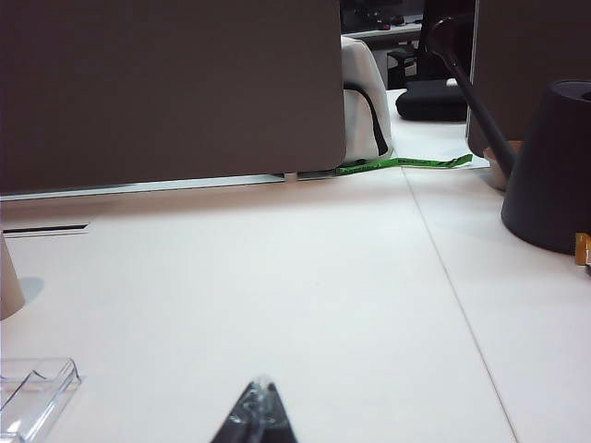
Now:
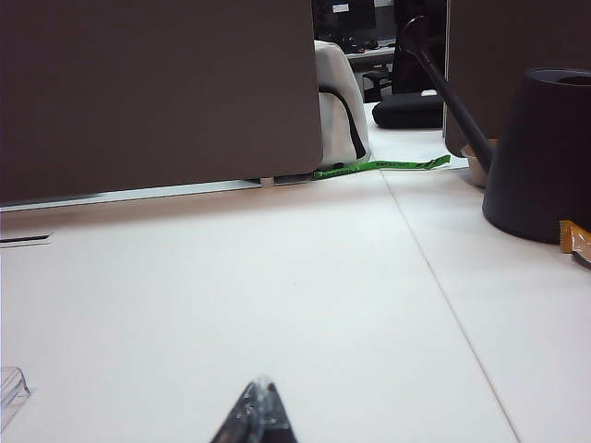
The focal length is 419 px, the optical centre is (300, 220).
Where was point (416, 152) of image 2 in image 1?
[438, 149]
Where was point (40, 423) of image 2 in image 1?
[91, 409]
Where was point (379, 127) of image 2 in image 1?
[402, 119]
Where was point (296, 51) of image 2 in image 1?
[323, 51]
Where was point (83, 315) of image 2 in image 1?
[123, 307]
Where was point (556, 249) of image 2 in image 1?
[570, 260]
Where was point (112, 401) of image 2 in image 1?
[154, 392]
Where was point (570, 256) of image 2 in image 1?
[583, 268]
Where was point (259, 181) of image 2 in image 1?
[282, 175]
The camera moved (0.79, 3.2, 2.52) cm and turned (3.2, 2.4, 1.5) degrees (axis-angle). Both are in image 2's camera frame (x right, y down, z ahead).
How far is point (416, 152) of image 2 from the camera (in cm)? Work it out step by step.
Same point in image 1: (438, 149)
Lens distortion: small
Corrected for the turn = (438, 149) rotated by (-3.2, -2.4, -1.5) degrees = (416, 170)
Parallax in y = 170 - 152 = 18 px
Pixels from centre = 170 - 220 = -50 px
Depth = (focal length * move down - pixels from centre * move ahead) / parallax = (419 * 3.2 - (-50) * 2.52) / 18 = (1340.8 - (-126)) / 18 = 1466.8 / 18 = 81.5 cm
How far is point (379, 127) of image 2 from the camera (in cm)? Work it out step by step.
Same point in image 1: (402, 119)
Lens distortion: small
Corrected for the turn = (402, 119) rotated by (-3.2, -2.4, -1.5) degrees = (380, 142)
Parallax in y = 142 - 127 = 15 px
Pixels from centre = 142 - 220 = -78 px
Depth = (focal length * move down - pixels from centre * move ahead) / parallax = (419 * 3.2 - (-78) * 2.52) / 15 = (1340.8 - (-196.56)) / 15 = 1537.36 / 15 = 102.5 cm
